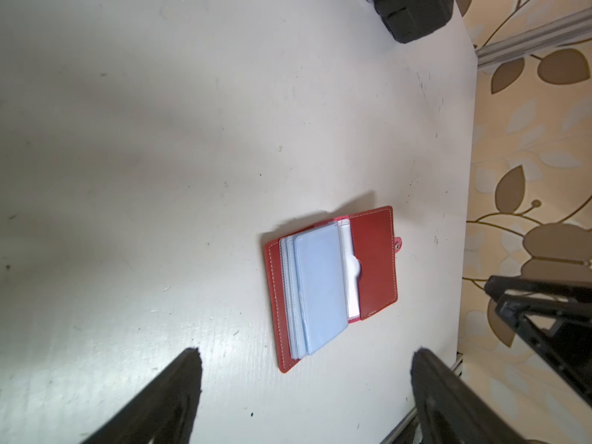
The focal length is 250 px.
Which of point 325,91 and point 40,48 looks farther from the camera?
point 325,91

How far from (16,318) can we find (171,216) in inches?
2.77

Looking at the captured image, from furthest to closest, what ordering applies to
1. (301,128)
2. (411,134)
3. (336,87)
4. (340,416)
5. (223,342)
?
(411,134), (340,416), (336,87), (301,128), (223,342)

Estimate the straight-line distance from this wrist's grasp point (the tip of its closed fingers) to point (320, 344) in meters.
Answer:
0.130

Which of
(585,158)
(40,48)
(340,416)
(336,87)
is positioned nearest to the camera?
(40,48)

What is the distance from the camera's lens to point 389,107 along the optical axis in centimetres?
30.7

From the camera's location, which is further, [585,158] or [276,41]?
[585,158]

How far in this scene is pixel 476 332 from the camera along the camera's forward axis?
1.966ft

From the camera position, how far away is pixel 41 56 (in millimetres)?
110

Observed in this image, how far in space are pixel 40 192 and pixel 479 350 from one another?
803 millimetres

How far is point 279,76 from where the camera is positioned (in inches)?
7.52

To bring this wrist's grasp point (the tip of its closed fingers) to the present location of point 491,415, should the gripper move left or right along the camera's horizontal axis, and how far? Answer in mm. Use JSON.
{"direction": "right", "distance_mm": 46}

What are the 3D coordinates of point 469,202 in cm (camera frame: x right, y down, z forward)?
(46.2, -4.9, 63.3)

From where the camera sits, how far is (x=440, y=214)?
0.450 metres

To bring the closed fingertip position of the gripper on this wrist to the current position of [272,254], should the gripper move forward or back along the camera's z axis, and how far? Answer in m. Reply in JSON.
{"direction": "forward", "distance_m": 0.094}

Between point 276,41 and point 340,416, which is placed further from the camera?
point 340,416

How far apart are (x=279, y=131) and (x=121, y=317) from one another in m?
0.149

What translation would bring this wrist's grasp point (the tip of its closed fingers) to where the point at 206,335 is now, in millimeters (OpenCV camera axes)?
(-62, 18, 67)

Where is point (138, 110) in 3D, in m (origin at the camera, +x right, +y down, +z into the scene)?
(-0.082, -0.054, 0.133)

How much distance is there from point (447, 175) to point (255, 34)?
44.1cm

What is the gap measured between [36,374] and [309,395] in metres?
0.193

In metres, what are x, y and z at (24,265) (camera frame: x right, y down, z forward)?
(-0.113, 0.017, 0.110)

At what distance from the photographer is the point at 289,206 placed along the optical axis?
0.203 metres

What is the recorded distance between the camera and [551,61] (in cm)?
53.5

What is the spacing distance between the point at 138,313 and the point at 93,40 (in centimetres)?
12.7

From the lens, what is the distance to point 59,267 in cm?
11.7

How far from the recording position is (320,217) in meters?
0.229
